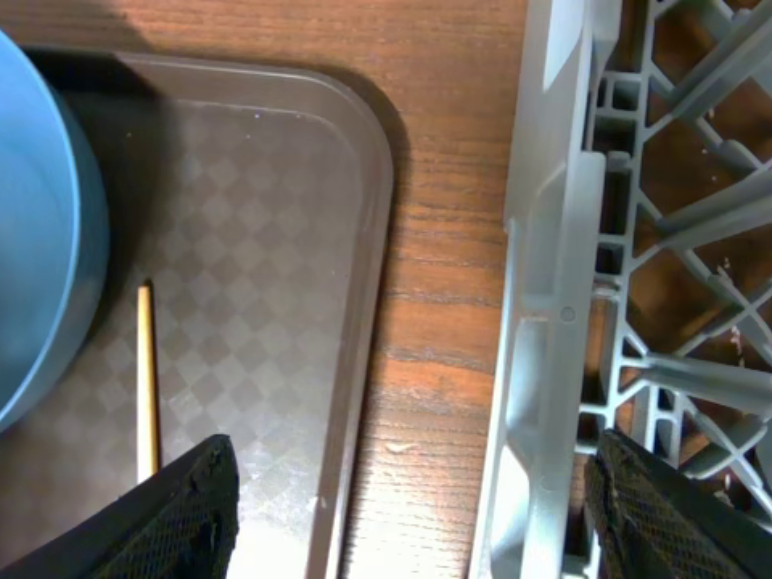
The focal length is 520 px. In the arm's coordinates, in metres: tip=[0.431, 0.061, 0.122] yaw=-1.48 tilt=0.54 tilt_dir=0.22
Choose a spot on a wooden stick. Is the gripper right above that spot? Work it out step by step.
Wooden stick: pixel (147, 396)
Where the gripper would land: (430, 401)
Error right in the image ≈ -0.125 m
Error up in the image ≈ 0.000 m
Image right, in the arm's axes = (cos(yaw), sin(yaw)) = (cos(-1.48), sin(-1.48)) = (0.091, -0.996)
Image up, in the arm's axes = (-sin(yaw), cos(yaw)) = (0.996, 0.091)
Move = error right * image right + error up * image up = -0.125 * (0.091, -0.996) + 0.000 * (0.996, 0.091) = (-0.011, 0.124) m
New position = tip + move = (0.431, 0.061) + (-0.011, 0.124) = (0.420, 0.185) m
Distance to move = sqrt((-0.011)^2 + 0.124^2) = 0.124 m
Lined up (within 0.02 m)? 0.124 >= 0.02, so no
